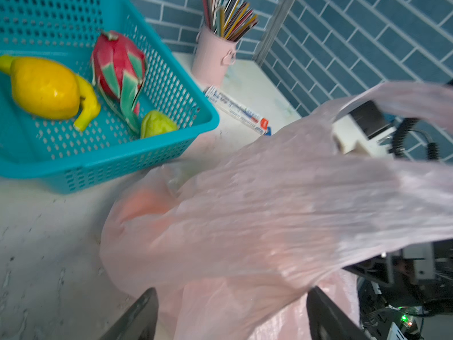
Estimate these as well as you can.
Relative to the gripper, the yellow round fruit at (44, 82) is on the left.
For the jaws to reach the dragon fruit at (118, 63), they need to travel eighteen centimetres left, eleven centimetres up and thirty-one centimetres forward.
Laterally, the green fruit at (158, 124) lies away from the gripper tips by eleven centimetres left.
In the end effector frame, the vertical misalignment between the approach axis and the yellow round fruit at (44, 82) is nine centimetres up.
